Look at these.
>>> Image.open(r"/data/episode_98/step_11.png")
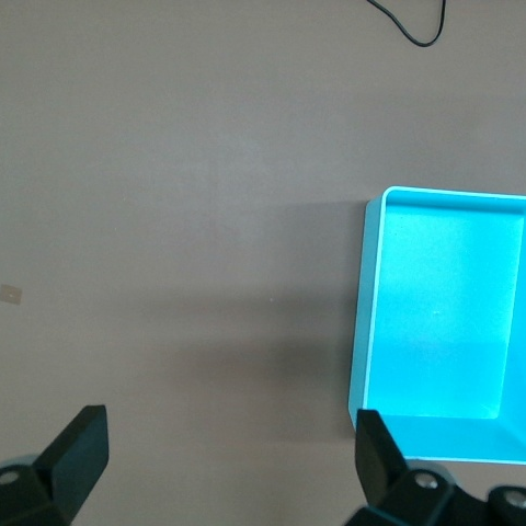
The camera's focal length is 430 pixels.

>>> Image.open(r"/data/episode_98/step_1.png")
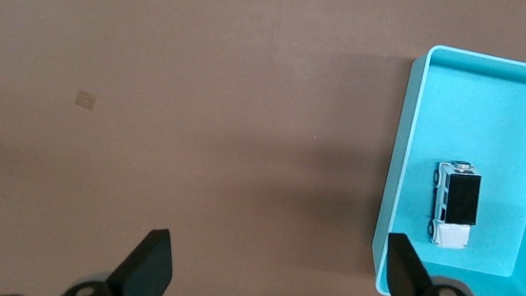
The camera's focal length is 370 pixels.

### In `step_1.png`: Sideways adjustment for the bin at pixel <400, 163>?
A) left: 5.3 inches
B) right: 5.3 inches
B

